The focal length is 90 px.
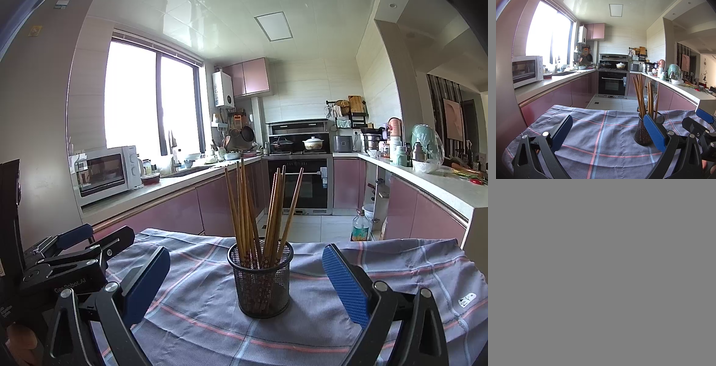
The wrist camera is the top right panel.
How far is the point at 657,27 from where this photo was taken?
1502 millimetres

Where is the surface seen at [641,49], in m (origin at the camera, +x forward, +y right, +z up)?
(2.501, 1.176, 1.314)

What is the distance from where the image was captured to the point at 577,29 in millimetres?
1976

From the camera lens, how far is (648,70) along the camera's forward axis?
1.917 metres

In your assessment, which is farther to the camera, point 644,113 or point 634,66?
point 634,66

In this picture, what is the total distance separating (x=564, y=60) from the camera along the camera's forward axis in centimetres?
200.3

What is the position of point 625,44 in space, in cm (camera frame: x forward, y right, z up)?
(256.6, 64.0, 146.8)

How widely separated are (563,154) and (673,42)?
7.557 ft

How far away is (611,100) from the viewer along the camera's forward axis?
233.5cm

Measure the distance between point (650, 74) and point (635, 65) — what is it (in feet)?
2.398

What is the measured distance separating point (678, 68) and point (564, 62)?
8.444 ft

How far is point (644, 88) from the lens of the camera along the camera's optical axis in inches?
80.90

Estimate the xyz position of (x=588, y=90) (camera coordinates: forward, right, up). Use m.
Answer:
(1.864, -0.381, -0.013)

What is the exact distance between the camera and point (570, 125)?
10.0 centimetres

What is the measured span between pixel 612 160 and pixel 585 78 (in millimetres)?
1520

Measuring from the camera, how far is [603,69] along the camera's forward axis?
2412 mm

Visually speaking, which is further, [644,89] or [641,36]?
[641,36]

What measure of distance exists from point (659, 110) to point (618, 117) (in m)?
1.102

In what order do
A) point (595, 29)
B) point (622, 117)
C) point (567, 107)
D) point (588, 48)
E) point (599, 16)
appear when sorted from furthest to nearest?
point (588, 48), point (595, 29), point (599, 16), point (567, 107), point (622, 117)

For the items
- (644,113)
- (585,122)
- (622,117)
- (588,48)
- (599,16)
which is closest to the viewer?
(644,113)

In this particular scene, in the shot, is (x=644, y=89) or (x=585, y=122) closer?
(x=585, y=122)

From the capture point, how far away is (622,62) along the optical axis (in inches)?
101.57

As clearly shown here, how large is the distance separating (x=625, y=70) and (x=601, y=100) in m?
1.041
